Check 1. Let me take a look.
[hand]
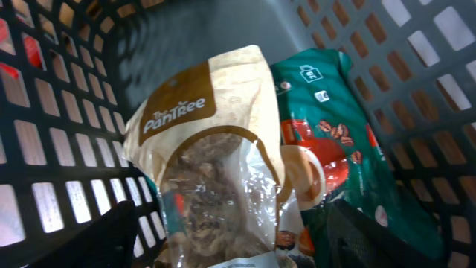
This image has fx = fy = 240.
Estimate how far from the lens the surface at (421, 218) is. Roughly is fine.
Roughly 0.20 metres.

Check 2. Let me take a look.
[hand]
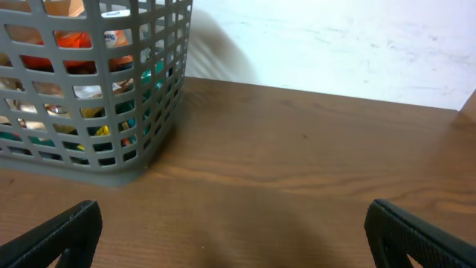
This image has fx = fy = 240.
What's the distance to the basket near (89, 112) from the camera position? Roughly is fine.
Roughly 0.24 metres.

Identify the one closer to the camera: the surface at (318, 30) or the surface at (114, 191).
The surface at (114, 191).

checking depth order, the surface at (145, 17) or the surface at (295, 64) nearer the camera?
The surface at (145, 17).

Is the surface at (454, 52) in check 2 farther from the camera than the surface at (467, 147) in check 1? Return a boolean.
True

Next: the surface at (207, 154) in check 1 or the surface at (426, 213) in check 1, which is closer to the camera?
The surface at (207, 154) in check 1.

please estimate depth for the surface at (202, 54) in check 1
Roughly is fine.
Roughly 0.29 metres.

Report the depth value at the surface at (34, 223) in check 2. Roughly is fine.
Roughly 0.25 metres.

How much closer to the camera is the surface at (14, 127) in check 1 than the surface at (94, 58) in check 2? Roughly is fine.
0.06 metres.

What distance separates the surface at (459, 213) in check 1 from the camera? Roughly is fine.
Roughly 0.18 metres.

